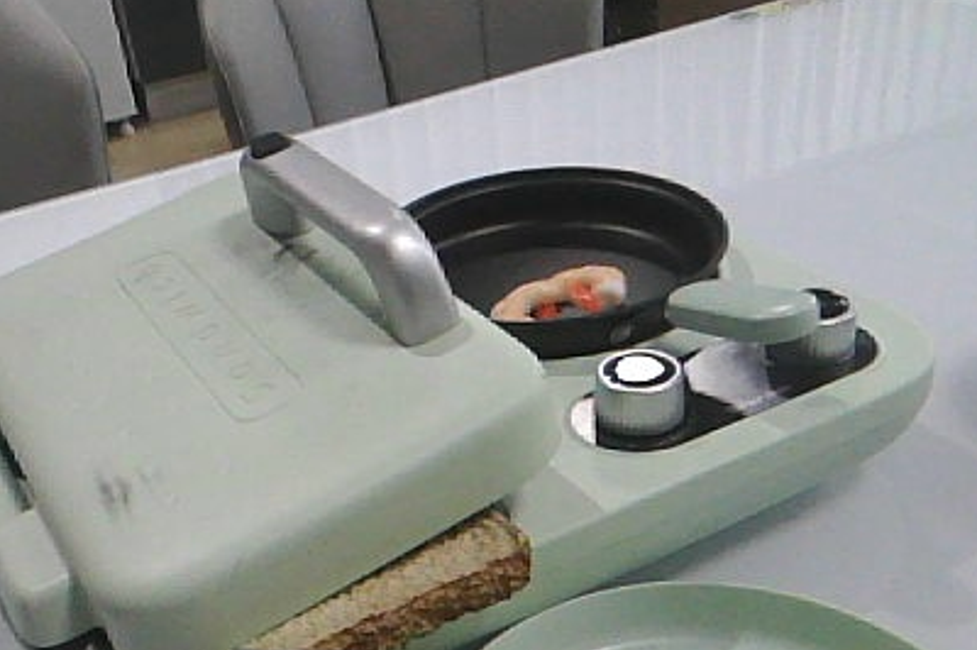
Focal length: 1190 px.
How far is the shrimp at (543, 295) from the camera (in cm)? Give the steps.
Physical size ≈ 5.8 cm
Edge pixels: (497, 303), (623, 283)
Size in pixels = √((623 - 497)² + (303 - 283)²) = 128 px
Distance = focal length × physical size / size in pixels = 1190 × 5.8 / 128 = 53.9 cm
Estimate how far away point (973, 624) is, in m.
0.436
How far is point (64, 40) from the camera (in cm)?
118.8
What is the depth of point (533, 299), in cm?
53.2
